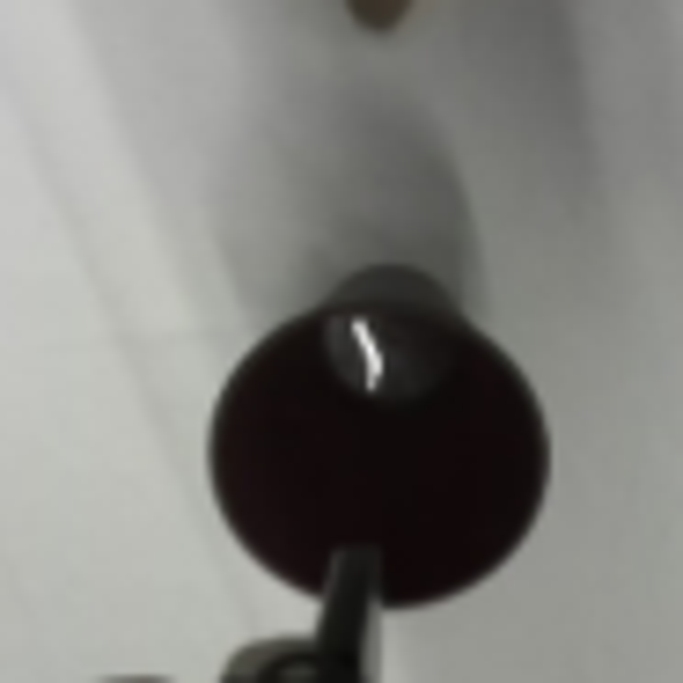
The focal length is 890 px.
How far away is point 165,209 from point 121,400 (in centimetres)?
8.2

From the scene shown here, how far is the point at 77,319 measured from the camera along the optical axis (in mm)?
376

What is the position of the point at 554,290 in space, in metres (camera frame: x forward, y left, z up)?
(0.352, -0.085, 0.021)

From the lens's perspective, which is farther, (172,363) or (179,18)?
(172,363)

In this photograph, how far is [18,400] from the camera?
389 millimetres

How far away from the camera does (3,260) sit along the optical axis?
373mm

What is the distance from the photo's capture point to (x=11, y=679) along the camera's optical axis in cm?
43.1

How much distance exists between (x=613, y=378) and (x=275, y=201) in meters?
0.152

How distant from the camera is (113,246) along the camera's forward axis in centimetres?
36.7

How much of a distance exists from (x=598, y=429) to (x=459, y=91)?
14.7 cm

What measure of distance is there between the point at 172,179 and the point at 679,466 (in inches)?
9.32

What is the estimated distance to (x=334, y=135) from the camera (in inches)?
13.62

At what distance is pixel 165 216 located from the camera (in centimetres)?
36.1

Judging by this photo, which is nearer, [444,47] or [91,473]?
[444,47]

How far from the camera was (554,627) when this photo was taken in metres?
0.395

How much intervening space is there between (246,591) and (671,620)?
7.82 inches

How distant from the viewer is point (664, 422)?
0.362 metres

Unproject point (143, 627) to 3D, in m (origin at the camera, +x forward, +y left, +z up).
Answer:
(0.417, 0.092, -0.134)

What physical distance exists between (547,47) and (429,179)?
6.3 centimetres

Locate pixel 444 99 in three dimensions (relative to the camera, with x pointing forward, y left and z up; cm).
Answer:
(33.8, -3.9, 8.8)
